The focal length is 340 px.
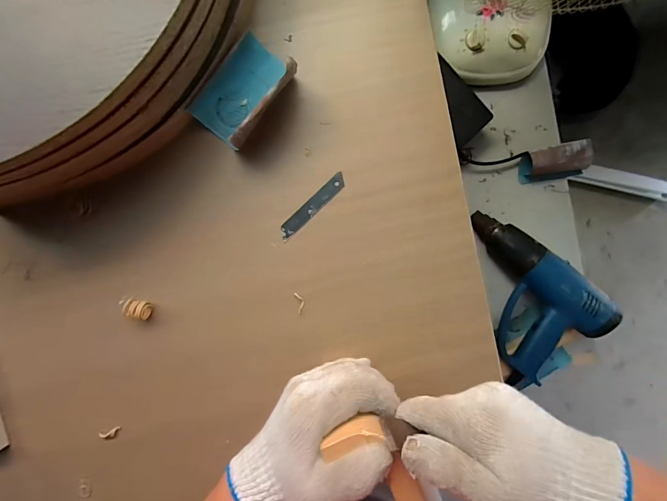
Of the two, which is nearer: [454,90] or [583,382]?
[454,90]

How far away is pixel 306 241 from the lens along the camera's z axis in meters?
0.409

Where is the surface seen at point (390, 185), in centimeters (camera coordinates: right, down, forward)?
(6.9, -7.8, 40.9)

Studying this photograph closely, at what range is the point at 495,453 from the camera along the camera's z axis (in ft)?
0.745

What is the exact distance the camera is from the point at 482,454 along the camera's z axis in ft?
0.758

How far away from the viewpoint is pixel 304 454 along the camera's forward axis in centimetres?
25.6

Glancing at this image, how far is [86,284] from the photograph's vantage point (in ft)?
1.326

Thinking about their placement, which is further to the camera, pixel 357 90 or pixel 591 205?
pixel 591 205

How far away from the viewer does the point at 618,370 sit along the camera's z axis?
1.195 meters

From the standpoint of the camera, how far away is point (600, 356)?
4.067 feet

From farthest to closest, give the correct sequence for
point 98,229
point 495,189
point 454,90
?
1. point 495,189
2. point 454,90
3. point 98,229

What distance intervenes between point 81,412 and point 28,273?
0.572 feet

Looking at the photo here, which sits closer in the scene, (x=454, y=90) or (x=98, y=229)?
(x=98, y=229)

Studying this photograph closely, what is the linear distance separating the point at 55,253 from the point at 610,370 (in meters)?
1.603

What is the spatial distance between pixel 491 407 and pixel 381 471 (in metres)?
0.091

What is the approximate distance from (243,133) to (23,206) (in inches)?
11.04

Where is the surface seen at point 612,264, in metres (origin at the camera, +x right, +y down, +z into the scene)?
(1.035, 0.052, 1.260)

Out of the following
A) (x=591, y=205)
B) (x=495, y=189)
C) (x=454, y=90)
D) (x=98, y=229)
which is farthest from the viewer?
(x=591, y=205)

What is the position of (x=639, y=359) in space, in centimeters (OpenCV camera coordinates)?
(108.0, 38.3, 119.8)

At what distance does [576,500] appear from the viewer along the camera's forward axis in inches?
8.44

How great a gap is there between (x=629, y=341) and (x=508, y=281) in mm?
976

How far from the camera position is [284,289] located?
0.406 metres

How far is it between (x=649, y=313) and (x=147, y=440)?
1.612 metres
